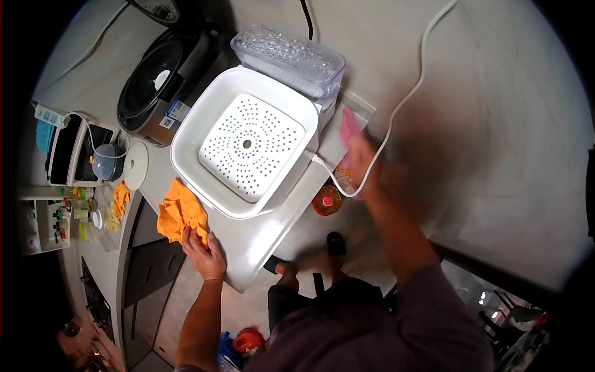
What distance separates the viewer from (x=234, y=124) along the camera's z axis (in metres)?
0.38

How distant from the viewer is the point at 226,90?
33.8cm

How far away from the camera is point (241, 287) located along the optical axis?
1.506ft

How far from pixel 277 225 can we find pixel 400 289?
31.0 cm

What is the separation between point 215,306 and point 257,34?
0.58 metres

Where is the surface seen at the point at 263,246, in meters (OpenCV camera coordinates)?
(-0.117, 0.134, 0.469)

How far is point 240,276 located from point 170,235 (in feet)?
0.79

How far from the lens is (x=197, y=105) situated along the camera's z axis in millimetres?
308

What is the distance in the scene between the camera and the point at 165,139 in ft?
1.22

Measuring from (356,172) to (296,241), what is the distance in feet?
2.95

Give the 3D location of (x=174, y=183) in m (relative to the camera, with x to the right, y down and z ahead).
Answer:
(-0.393, -0.031, 0.461)

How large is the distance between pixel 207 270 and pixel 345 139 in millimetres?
481

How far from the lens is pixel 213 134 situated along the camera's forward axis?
0.38 meters

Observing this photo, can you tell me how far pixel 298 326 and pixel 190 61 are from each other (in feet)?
2.10

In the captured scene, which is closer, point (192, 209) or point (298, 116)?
point (298, 116)

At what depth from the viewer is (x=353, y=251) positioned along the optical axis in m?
1.22

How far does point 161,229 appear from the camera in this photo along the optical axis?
1.355 feet

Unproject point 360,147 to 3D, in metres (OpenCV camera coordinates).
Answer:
(0.121, -0.109, 0.424)

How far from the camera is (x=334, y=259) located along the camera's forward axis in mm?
1207
